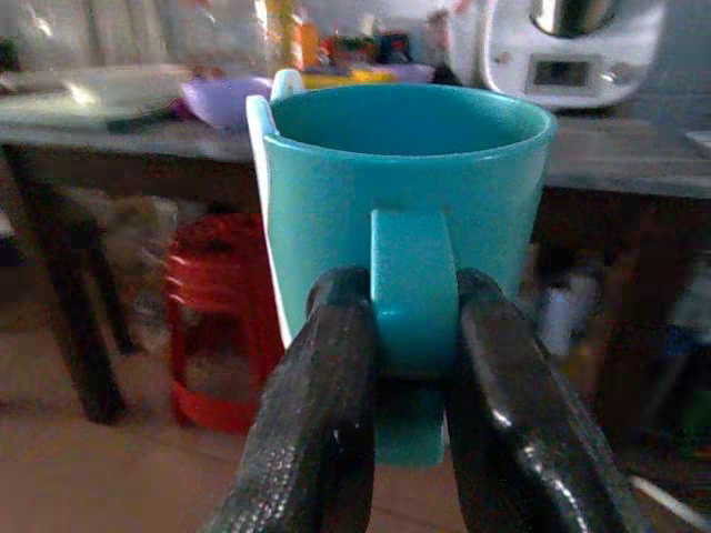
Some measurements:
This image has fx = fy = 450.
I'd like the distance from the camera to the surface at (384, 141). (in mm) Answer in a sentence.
The z-distance from the camera to the surface at (384, 141) is 173 millimeters.
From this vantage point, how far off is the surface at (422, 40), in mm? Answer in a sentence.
The image puts the surface at (422, 40) at a depth of 1035 millimeters.
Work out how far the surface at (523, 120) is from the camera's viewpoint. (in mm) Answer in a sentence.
The camera's distance to the surface at (523, 120) comes out to 146 millimeters.
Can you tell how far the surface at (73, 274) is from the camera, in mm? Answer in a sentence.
The distance between the lens and the surface at (73, 274) is 917 millimeters.
